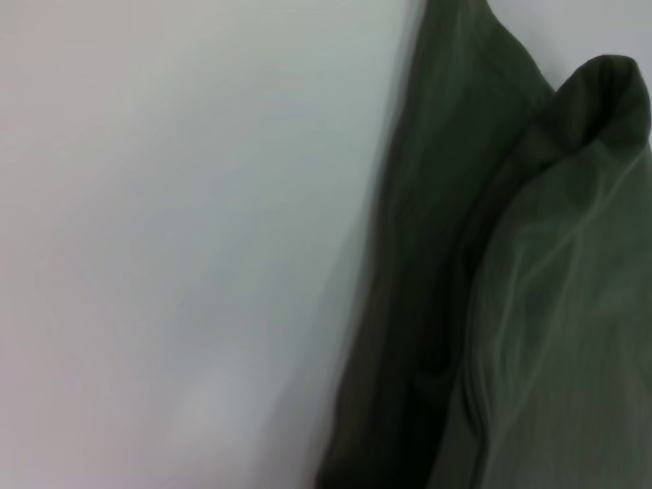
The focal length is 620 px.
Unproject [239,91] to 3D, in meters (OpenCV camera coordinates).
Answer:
(-0.021, -0.042, 0.166)

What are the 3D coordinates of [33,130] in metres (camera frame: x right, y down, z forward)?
(-0.059, -0.024, 0.129)

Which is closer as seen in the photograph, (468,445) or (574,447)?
(468,445)

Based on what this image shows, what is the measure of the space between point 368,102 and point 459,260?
0.216 feet

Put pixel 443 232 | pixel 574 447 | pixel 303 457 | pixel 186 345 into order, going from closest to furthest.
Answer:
pixel 186 345 < pixel 303 457 < pixel 443 232 < pixel 574 447

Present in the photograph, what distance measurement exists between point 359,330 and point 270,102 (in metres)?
0.077

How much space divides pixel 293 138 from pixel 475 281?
0.074 m

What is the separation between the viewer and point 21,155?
12.7cm

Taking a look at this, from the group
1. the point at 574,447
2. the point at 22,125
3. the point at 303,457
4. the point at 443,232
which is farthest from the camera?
the point at 574,447

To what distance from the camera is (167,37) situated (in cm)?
15.1

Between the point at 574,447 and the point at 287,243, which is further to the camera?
the point at 574,447

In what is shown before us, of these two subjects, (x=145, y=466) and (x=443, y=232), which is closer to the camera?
(x=145, y=466)

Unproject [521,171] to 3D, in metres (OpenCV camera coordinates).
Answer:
(0.081, -0.031, 0.250)

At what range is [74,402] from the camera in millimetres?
134

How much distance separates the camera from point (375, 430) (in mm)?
198

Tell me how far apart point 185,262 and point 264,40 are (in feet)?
0.218

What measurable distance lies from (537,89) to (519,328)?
4.89 inches

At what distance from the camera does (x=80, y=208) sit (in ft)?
0.444

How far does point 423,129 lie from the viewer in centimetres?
21.9

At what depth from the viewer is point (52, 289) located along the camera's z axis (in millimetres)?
131

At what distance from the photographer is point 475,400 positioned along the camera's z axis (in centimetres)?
18.1

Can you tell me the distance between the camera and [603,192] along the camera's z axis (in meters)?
0.233

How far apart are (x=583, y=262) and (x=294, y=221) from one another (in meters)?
0.173
